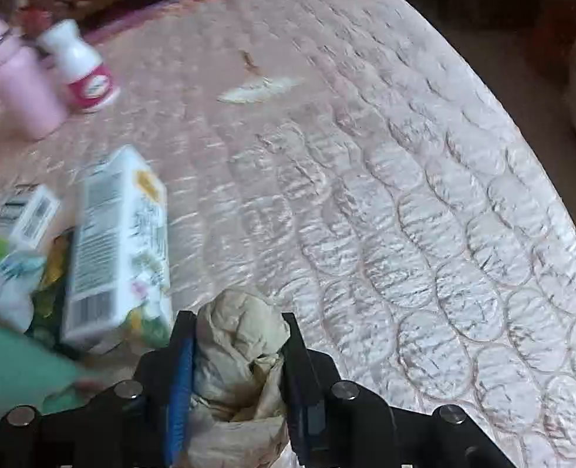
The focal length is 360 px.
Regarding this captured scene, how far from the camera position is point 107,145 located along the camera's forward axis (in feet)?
0.973

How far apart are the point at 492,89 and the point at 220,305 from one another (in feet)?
3.529

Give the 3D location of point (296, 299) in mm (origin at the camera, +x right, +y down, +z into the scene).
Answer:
(4, 32, 178)

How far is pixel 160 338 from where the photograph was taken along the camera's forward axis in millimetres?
159

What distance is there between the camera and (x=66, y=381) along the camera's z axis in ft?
0.439

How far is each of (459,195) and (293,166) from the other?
0.105 metres

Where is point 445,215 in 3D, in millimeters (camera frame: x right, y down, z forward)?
(87, -10, 186)

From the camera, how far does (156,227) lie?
0.196 m

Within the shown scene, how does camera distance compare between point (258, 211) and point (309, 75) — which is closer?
point (258, 211)

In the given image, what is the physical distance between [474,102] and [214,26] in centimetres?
33.1

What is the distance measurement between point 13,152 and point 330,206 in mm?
413

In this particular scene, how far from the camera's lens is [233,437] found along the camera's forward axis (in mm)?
83

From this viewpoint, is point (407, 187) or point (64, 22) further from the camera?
point (64, 22)

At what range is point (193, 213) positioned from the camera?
8.82 inches

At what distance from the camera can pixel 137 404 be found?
7.0cm

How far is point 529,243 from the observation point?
0.164 metres

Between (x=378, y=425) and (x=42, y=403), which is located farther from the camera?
(x=42, y=403)

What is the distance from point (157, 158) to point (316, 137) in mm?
125

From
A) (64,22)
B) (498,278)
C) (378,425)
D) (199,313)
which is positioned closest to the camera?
(378,425)

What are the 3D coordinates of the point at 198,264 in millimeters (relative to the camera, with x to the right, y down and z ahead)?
(-51, 18, 202)

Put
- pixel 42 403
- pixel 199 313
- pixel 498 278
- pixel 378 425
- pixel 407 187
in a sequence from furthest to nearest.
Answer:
pixel 407 187 > pixel 498 278 > pixel 42 403 > pixel 199 313 > pixel 378 425

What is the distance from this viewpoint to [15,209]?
0.233m

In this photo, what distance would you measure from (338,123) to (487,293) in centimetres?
15.0
